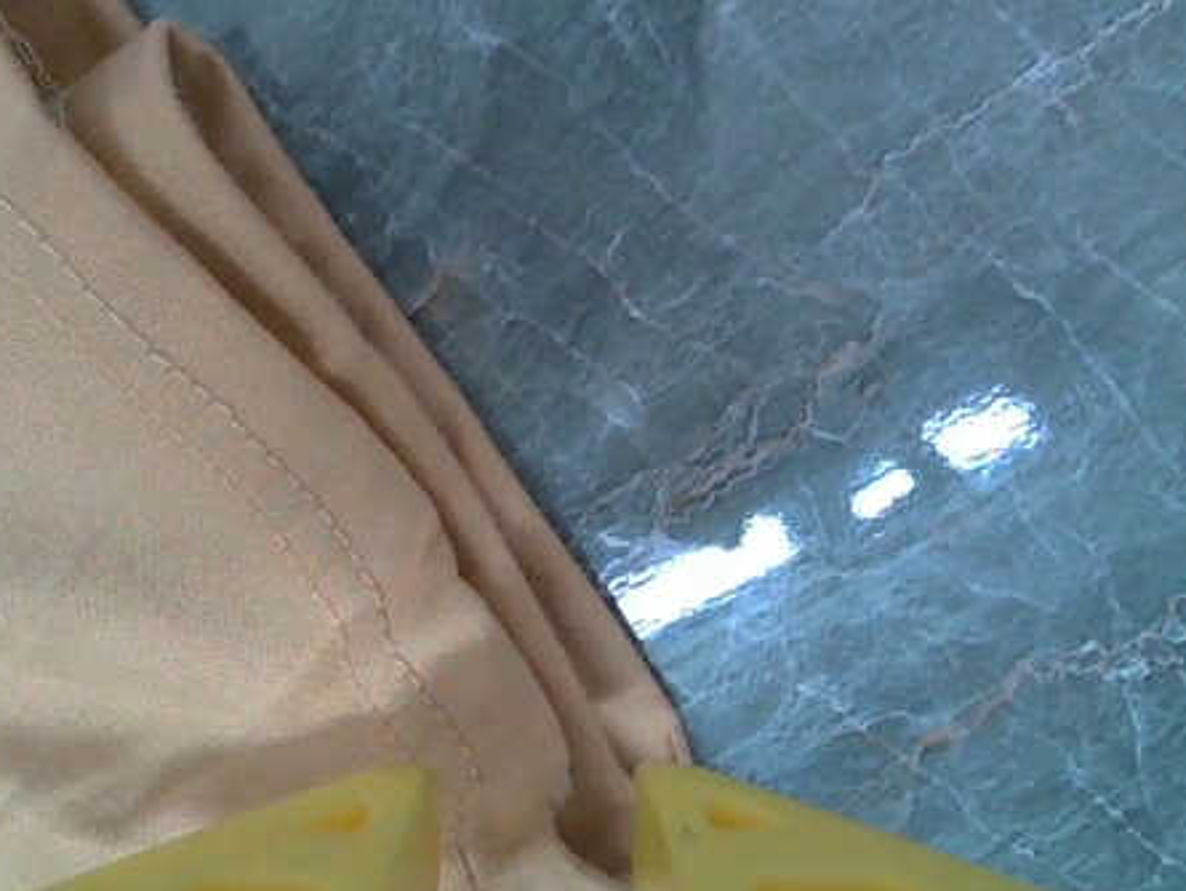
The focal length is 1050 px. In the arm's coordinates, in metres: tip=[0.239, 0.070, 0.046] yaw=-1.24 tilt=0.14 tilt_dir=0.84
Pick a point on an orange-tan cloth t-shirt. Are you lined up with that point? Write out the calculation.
Orange-tan cloth t-shirt: pixel (99, 532)
Spot straight below the gripper: (553, 640)
Offset right in the image ≈ -0.051 m
Offset up in the image ≈ 0.014 m
Image right, in the arm's axes = (cos(yaw), sin(yaw)) = (cos(-1.24), sin(-1.24)) = (0.325, -0.946)
Image up, in the arm's axes = (-sin(yaw), cos(yaw)) = (0.946, 0.325)
Move = offset right × image right + offset up × image up = -0.051 × (0.325, -0.946) + 0.014 × (0.946, 0.325) = (-0.003, 0.053) m
New position = tip + move = (0.239, 0.070) + (-0.003, 0.053) = (0.236, 0.123) m
Length of the move = √((-0.003)² + 0.053²) = 0.053 m
Lined up (within 0.02 m)? 0.053 ≥ 0.02, so no
